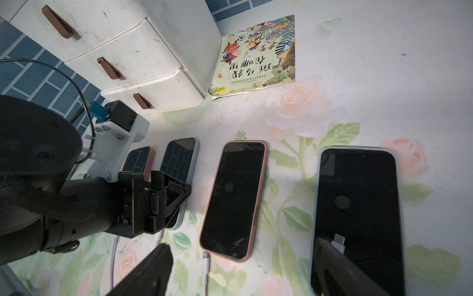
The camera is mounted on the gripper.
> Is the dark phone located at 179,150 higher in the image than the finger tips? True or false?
True.
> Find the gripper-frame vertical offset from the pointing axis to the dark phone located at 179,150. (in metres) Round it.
Down 0.05 metres.
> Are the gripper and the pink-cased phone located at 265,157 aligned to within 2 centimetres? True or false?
False.
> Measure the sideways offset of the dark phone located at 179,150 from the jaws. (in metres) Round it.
Left 0.11 metres.
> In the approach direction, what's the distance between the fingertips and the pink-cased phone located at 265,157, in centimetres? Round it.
15 centimetres.
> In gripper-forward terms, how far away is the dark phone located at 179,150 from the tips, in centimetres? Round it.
22 centimetres.
